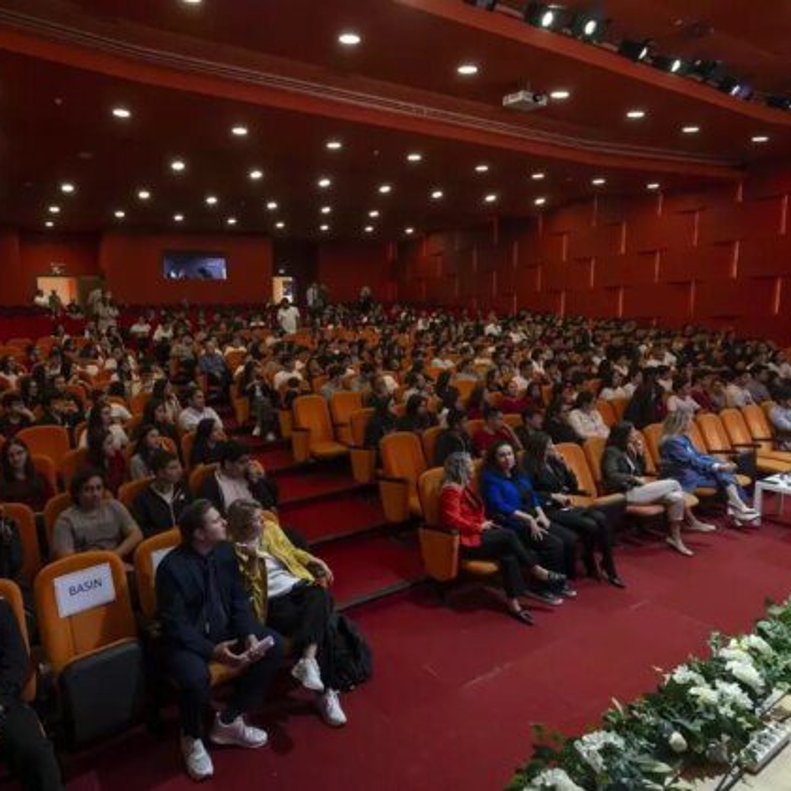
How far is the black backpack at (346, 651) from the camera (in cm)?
314.6
